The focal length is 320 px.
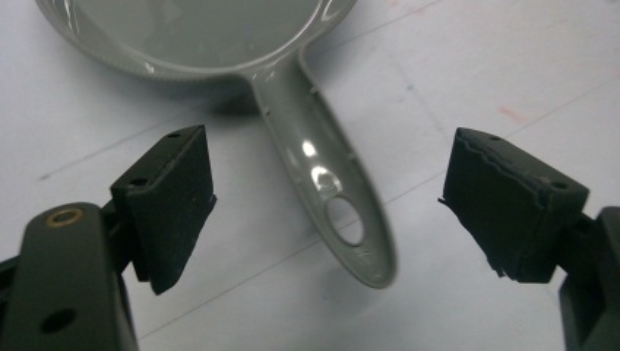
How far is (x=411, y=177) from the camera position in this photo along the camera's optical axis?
16.2 cm

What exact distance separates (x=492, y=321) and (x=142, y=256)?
5.96 inches

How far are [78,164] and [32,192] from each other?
24 mm

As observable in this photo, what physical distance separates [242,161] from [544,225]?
12.8 centimetres

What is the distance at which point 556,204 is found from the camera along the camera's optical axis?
67 mm

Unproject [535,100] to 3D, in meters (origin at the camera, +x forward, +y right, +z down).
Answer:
(0.175, 0.126, -0.042)

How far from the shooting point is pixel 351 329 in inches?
5.65

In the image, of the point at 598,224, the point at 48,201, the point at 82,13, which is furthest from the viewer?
the point at 82,13

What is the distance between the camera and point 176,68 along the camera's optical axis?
0.571 feet

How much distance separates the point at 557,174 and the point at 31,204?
209 mm

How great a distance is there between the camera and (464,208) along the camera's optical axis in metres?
0.093

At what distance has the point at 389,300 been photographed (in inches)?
5.80

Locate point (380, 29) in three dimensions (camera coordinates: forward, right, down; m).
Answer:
(0.184, 0.041, -0.085)

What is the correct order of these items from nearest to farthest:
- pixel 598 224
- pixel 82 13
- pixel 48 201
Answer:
1. pixel 598 224
2. pixel 48 201
3. pixel 82 13

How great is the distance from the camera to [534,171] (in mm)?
73

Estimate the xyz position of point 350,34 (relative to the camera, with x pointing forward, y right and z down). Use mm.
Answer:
(183, 23, -82)

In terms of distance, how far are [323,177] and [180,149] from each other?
86 millimetres

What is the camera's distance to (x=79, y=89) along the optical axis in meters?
0.169

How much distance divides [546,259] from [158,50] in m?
0.196

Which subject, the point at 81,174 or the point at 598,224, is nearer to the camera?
the point at 598,224

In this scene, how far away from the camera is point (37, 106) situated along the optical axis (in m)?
0.166

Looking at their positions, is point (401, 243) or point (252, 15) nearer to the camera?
point (401, 243)

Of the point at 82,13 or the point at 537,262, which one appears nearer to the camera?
the point at 537,262
